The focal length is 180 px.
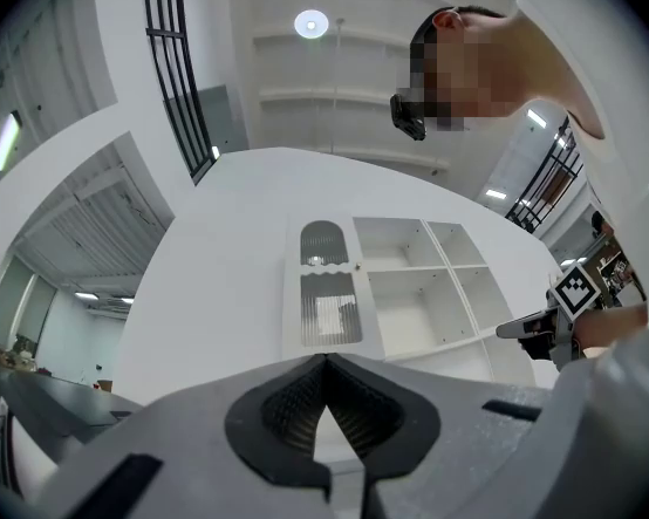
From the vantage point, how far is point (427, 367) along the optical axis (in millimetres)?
649

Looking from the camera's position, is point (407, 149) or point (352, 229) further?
point (407, 149)

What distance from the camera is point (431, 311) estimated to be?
0.779 m

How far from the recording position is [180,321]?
0.720 meters

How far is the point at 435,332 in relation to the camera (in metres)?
0.736

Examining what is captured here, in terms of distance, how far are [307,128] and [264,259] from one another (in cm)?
463.9

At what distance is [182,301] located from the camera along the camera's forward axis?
78.6cm

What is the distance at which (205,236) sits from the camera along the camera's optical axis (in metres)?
1.086

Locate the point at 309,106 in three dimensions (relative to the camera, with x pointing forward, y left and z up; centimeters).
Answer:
(362.4, 34.1, 381.8)

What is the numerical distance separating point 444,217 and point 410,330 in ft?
3.653

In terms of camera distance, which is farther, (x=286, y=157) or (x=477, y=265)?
(x=286, y=157)

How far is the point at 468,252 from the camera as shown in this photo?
84.7cm

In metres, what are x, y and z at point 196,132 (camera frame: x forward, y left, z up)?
(1.589, 1.521, 1.543)

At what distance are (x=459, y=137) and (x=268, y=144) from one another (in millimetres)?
5593

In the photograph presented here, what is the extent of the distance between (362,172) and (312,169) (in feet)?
1.710

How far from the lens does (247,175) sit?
1.638 m

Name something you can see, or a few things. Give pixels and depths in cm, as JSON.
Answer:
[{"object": "door", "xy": [322, 287], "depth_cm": 59.7}]

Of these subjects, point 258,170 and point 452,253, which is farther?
point 258,170
